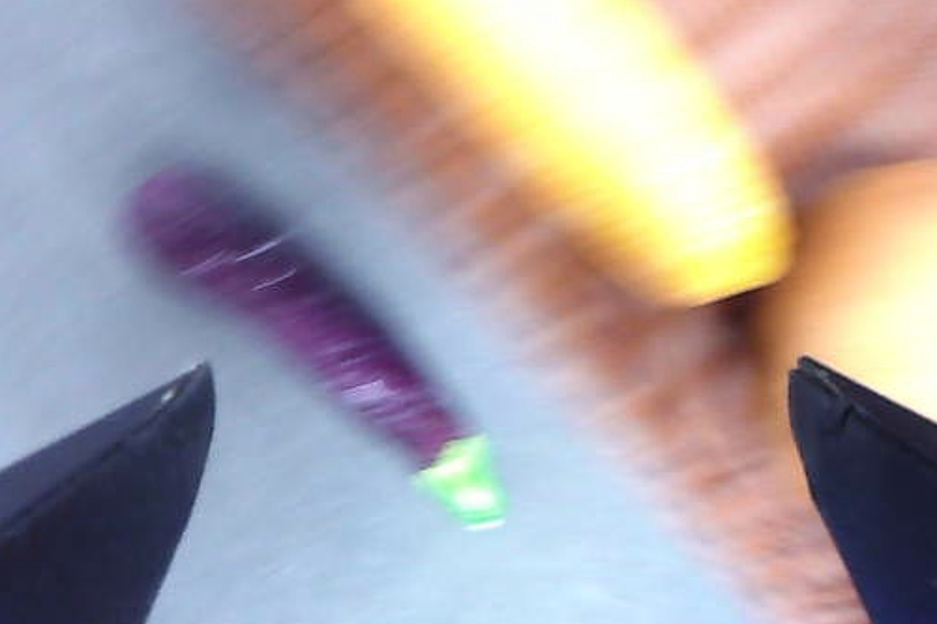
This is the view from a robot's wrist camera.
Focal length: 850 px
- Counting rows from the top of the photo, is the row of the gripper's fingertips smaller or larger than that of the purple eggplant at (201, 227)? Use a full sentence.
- The row number is larger for the gripper's fingertips.
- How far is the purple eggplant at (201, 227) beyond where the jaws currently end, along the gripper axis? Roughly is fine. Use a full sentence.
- Measured along the approach axis, the fingertips are short of the purple eggplant at (201, 227) by 7 inches.
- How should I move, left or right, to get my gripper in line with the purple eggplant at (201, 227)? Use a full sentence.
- The purple eggplant at (201, 227) is positioned to the gripper's left.
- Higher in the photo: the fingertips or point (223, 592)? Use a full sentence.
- In the photo, the fingertips appear higher than point (223, 592).
